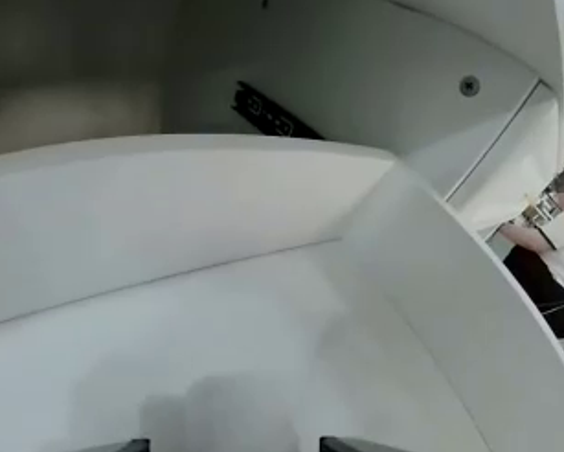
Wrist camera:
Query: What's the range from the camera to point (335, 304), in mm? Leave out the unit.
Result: 182
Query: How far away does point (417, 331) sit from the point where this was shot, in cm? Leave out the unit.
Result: 18.8
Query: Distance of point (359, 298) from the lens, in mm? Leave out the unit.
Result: 195
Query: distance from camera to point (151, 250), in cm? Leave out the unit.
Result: 13.1
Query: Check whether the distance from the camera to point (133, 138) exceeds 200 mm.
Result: No.
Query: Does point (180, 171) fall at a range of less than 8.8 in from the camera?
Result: Yes.
